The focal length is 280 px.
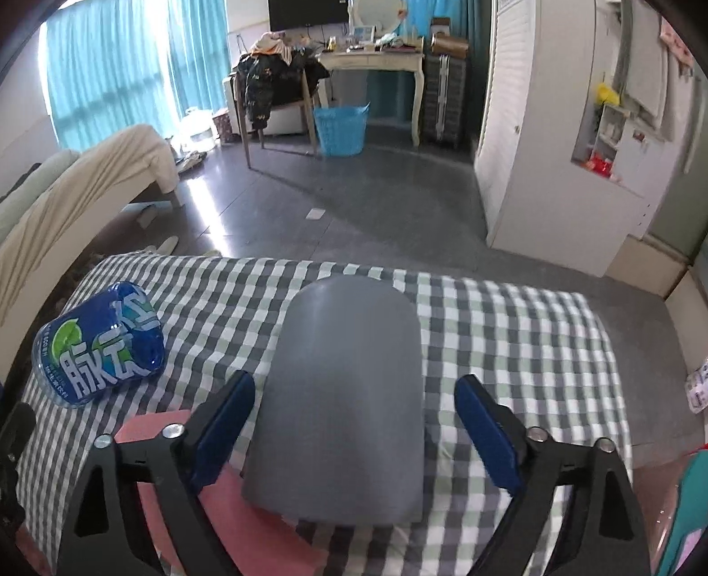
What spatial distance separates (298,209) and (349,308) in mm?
1230

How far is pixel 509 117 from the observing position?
0.786 metres

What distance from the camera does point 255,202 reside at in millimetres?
1335

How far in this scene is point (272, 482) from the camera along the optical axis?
0.069m

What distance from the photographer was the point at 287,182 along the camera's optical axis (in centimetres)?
145.6

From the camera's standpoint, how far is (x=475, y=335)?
0.170 metres

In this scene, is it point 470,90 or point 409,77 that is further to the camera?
point 409,77

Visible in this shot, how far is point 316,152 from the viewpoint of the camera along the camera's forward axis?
64.62 inches

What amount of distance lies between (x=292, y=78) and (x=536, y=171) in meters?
1.299

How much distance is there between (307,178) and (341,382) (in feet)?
5.097

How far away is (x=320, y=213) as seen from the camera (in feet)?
4.013

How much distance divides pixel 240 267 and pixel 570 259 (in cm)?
122.3

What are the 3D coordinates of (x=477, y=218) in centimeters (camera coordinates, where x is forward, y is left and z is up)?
(118.3, -57.4, 32.7)

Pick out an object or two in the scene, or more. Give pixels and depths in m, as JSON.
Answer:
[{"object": "checked tablecloth", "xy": [514, 330], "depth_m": 0.171}, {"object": "grey cup", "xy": [347, 393], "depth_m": 0.086}]

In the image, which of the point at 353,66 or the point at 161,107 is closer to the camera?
the point at 353,66

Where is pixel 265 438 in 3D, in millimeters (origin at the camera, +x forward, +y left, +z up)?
(82, 31, -51)

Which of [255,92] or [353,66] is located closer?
[255,92]

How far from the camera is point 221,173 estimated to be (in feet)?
5.453
